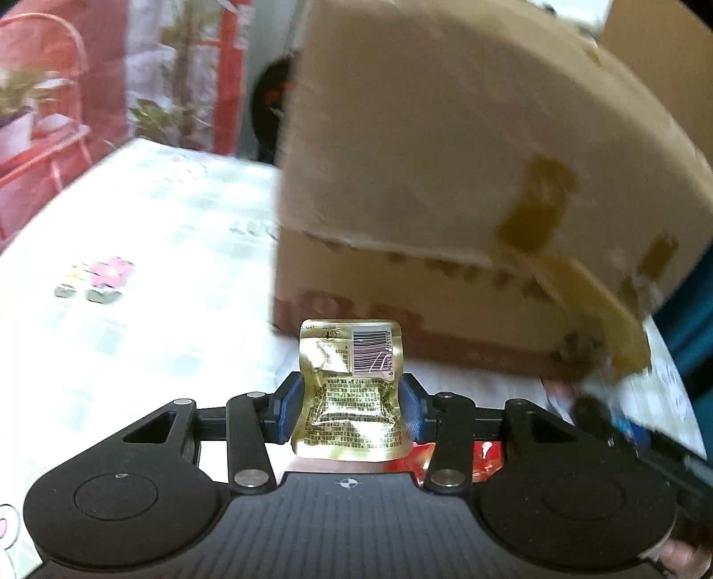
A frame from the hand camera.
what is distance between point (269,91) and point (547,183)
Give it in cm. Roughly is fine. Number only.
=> 130
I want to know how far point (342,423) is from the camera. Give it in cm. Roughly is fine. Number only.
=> 13
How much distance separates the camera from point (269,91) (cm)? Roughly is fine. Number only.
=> 110
